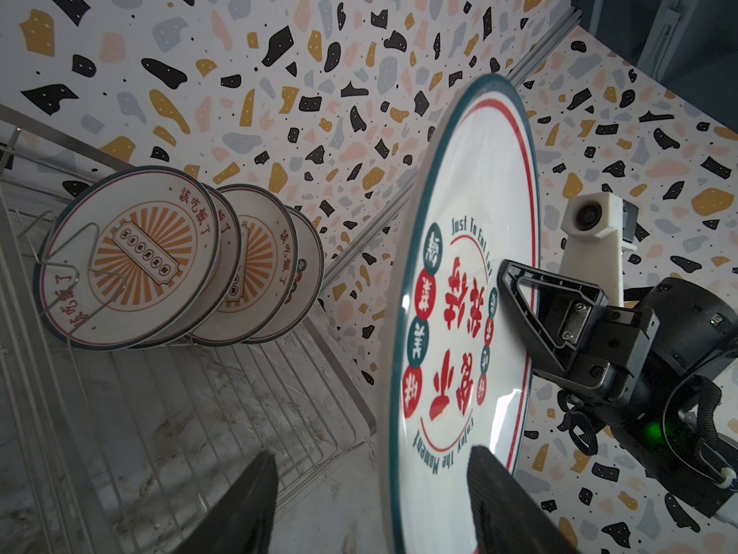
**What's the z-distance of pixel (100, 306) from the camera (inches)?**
About 11 inches.

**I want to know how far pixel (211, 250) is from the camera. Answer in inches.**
About 11 inches.

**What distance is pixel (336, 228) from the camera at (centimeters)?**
About 84 centimeters.

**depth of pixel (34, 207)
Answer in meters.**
About 0.37 meters.

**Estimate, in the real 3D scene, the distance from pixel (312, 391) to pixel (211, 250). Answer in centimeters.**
About 33 centimeters.

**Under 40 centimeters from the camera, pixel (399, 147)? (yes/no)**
No.

